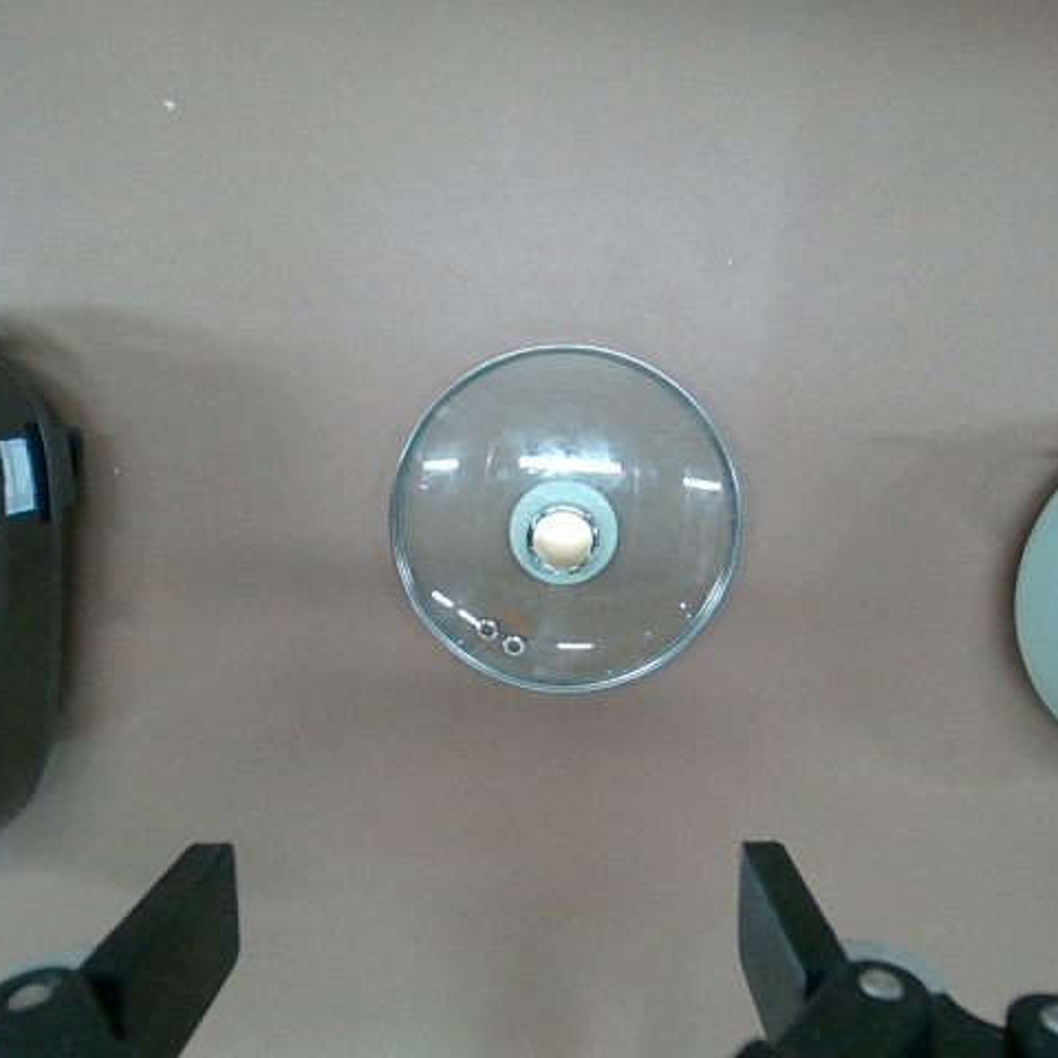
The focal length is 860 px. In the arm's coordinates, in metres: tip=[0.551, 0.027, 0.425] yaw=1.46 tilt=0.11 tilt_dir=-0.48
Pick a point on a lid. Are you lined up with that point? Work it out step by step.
Lid: pixel (565, 519)
Where the gripper would land: (552, 522)
Error right in the picture ≈ 0.008 m
Error up in the picture ≈ 0.002 m
Picture right, in the arm's axes = (cos(yaw), sin(yaw)) = (cos(1.46), sin(1.46)) = (0.111, 0.994)
Picture up, in the arm's axes = (-sin(yaw), cos(yaw)) = (-0.994, 0.111)
Move = error right · picture right + error up · picture up = 0.008 · (0.111, 0.994) + 0.002 · (-0.994, 0.111) = (-0.001, 0.008) m
Goal = tip + move = (0.551, 0.027) + (-0.001, 0.008) = (0.550, 0.035) m
Length of the move = √((-0.001)² + 0.008²) = 0.008 m
Lined up (within 0.02 m)? 0.008 < 0.02, so yes
